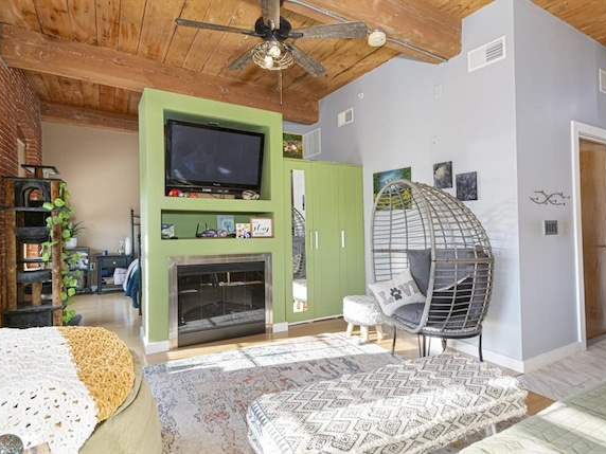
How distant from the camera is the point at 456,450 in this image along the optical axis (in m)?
1.78

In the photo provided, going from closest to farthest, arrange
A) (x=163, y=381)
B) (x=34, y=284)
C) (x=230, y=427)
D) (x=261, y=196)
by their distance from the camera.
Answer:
(x=230, y=427) → (x=163, y=381) → (x=34, y=284) → (x=261, y=196)

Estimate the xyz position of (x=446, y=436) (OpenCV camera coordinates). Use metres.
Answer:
(0.61, 0.89, 1.45)

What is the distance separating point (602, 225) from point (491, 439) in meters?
3.72

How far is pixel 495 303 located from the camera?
2988mm

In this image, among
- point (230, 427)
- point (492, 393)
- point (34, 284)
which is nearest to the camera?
point (492, 393)

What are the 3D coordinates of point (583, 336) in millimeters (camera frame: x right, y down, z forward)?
(2640, 1028, 3254)

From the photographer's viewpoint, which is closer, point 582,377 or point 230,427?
point 230,427

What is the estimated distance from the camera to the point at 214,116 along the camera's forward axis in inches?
144

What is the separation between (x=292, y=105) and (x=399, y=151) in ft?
6.34

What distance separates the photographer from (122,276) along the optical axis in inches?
246

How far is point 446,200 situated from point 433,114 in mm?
1071

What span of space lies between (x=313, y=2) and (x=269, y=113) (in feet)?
5.32

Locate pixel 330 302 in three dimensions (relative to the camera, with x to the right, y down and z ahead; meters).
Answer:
(0.34, 0.95, 4.31)

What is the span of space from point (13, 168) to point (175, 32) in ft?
7.19

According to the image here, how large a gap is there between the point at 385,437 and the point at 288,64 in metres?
2.65

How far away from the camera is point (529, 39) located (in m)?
2.94

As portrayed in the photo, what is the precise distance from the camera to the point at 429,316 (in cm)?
243

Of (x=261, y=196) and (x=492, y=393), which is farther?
(x=261, y=196)

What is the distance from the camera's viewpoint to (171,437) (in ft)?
6.20

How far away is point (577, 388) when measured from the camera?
2.51 m

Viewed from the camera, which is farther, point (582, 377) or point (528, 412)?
point (582, 377)

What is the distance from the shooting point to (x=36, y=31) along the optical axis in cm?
320
